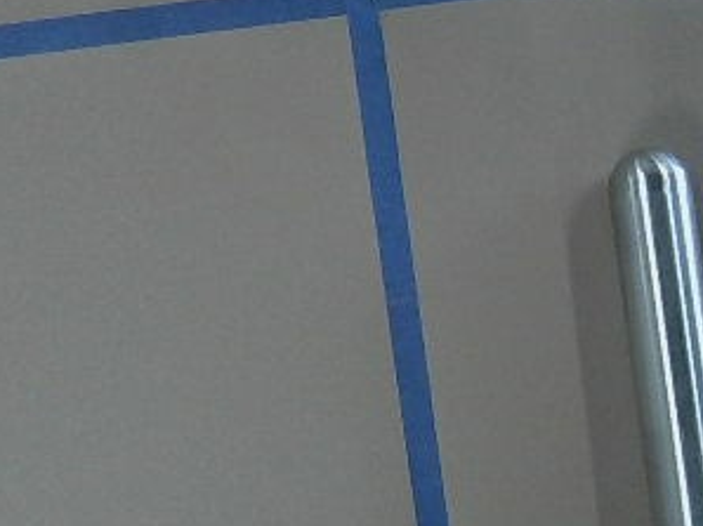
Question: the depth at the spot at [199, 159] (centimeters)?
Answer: 33.5 centimeters

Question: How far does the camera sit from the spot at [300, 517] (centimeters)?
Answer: 34.0 centimeters

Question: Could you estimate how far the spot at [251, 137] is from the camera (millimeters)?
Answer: 335 millimeters

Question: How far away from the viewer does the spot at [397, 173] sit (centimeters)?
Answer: 33.6 centimeters

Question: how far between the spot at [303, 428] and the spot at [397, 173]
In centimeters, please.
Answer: 8.4 centimeters

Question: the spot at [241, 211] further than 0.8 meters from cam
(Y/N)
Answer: N

